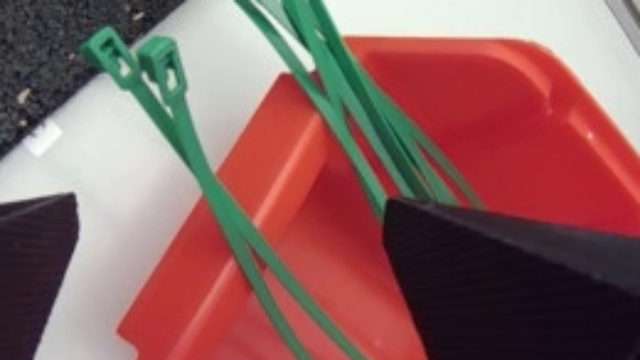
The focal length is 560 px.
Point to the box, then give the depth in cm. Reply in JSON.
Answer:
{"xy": [508, 117], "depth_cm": 17.8}

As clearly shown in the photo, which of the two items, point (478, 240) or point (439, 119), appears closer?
point (478, 240)

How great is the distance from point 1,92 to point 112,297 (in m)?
0.088

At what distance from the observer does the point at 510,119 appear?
0.585 ft

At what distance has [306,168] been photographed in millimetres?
174

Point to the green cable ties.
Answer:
(286,18)

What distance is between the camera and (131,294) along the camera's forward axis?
208mm

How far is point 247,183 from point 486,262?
0.102 meters

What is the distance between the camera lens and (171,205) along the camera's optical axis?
220mm

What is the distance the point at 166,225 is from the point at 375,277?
0.102 m

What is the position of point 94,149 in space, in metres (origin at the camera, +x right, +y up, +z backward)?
(-0.087, 0.010, -0.205)

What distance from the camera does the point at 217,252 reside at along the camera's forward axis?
0.520ft

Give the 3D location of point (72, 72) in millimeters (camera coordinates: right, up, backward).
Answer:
(-92, 38, -192)

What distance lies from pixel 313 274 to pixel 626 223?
13.4 cm

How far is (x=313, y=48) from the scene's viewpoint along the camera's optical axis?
0.556 ft

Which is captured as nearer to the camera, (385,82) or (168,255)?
(168,255)

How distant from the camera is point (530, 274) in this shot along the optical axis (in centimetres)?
7.0

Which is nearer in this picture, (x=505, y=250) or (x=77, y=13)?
(x=505, y=250)

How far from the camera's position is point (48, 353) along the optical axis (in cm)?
18.8
